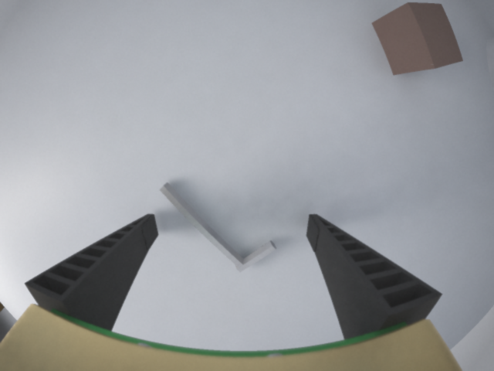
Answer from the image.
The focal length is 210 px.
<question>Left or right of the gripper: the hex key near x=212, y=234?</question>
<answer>left</answer>
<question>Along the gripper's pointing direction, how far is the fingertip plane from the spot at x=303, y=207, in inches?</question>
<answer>roughly 0.2 inches</answer>
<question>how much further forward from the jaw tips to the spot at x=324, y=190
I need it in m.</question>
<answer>roughly 0.006 metres</answer>
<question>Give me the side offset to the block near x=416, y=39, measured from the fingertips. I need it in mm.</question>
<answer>105 millimetres right</answer>
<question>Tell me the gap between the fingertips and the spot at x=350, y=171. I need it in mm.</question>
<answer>roughly 87 millimetres</answer>
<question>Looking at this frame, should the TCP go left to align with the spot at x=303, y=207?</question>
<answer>nope</answer>
